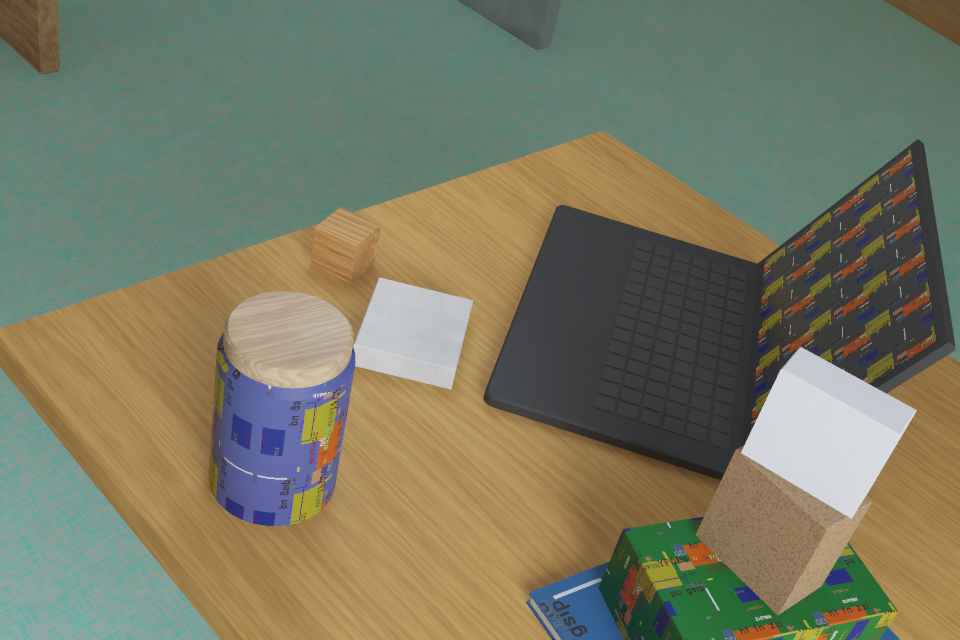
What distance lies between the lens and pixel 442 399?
0.89m

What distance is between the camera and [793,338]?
0.94m

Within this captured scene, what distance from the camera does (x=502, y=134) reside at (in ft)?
8.26

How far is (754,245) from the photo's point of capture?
116.3cm

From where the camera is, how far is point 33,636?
133.7cm

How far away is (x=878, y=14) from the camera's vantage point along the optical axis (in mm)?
3620

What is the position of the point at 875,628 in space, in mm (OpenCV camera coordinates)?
(251, 196, 714)

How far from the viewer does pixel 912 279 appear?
0.85 metres

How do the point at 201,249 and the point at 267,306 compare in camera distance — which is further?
the point at 201,249

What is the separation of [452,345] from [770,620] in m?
0.34

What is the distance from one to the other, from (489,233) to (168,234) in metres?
1.07

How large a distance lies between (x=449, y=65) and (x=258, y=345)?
7.049 feet

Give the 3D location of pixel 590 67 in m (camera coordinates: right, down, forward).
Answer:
(0.283, -0.647, 2.883)

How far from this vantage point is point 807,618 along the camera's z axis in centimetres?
68.9

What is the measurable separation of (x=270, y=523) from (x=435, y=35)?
7.452 ft

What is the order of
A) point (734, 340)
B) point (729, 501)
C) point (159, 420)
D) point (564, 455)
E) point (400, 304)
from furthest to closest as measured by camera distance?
point (734, 340)
point (400, 304)
point (564, 455)
point (159, 420)
point (729, 501)

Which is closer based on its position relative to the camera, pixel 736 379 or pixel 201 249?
pixel 736 379
